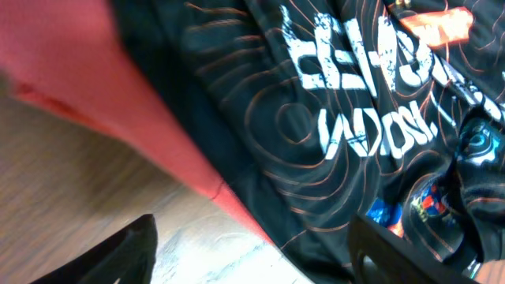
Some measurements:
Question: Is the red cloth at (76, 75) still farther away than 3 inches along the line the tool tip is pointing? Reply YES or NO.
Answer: NO

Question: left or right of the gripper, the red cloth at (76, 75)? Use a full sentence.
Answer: Measured against the claw, the red cloth at (76, 75) lies left.

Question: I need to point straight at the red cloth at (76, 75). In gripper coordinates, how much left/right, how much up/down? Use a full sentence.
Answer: The gripper should go 3.2 inches to the left and 2.0 inches up.

